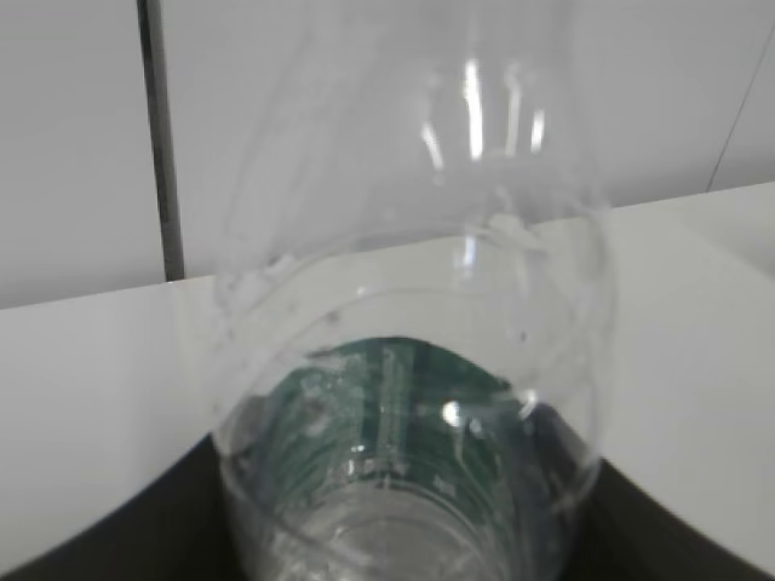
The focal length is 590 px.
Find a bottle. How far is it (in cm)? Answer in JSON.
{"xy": [413, 297], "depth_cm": 29.4}
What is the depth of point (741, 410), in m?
0.24
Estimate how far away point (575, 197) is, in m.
0.40
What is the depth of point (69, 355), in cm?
23.1
